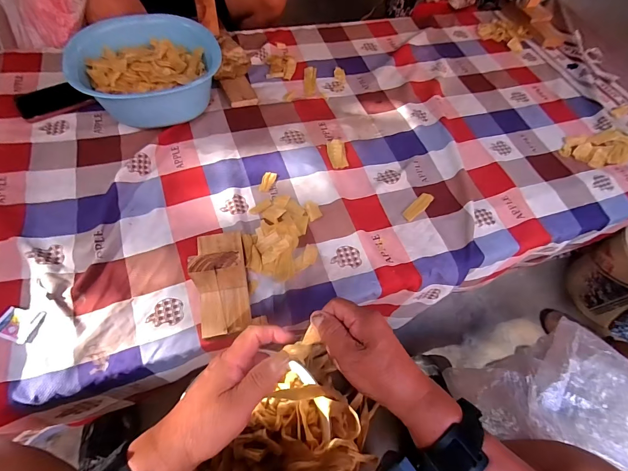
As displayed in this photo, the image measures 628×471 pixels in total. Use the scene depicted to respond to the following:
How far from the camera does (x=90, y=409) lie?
1.621ft

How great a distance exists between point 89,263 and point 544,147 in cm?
90.3

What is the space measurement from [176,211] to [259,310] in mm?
228

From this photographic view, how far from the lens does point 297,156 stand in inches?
25.62

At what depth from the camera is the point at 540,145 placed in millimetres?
718

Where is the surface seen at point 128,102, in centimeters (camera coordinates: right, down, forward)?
(-31.2, -22.3, 55.1)

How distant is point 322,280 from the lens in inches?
20.57

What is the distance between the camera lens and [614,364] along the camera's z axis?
52.4cm

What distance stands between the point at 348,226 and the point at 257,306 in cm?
20.6

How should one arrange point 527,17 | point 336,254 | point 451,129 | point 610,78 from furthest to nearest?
1. point 527,17
2. point 610,78
3. point 451,129
4. point 336,254

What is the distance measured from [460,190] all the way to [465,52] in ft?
1.604

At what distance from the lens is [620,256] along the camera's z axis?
30.99 inches

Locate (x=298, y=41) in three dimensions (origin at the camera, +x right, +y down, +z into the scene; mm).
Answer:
(-39, -499, 841)

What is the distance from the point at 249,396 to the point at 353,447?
499 millimetres

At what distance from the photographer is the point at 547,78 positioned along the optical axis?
83.8cm

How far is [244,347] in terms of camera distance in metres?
0.320

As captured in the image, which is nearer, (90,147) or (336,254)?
(336,254)

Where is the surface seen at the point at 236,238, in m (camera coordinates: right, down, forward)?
(-0.122, 0.005, 0.520)

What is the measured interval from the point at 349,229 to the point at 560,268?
2.509 ft

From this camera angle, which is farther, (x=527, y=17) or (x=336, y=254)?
(x=527, y=17)

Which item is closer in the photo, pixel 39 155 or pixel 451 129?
pixel 39 155

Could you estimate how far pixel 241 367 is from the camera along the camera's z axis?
312 mm

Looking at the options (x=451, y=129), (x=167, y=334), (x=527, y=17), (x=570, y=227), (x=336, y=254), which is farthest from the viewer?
(x=527, y=17)
